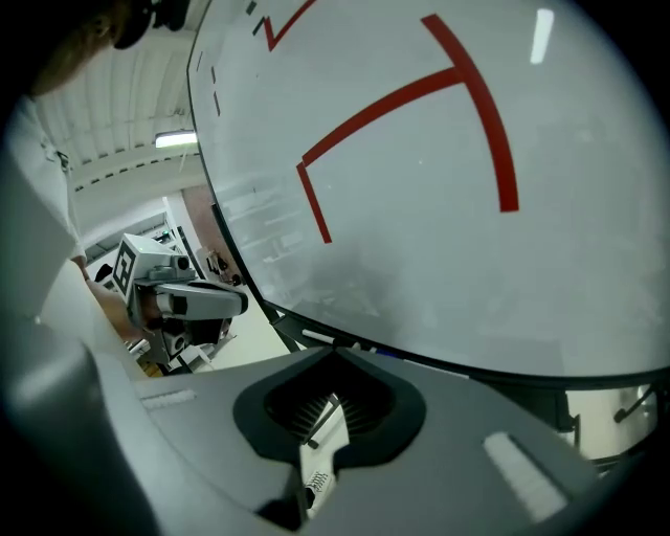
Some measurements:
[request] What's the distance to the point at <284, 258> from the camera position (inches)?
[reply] 9.2 inches
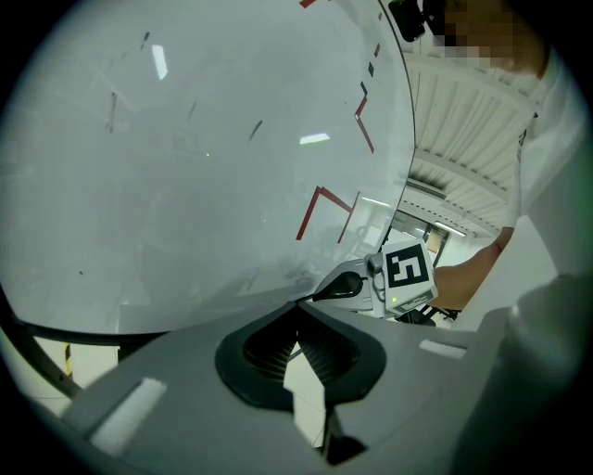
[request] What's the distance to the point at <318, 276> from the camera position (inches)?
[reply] 12.1 inches
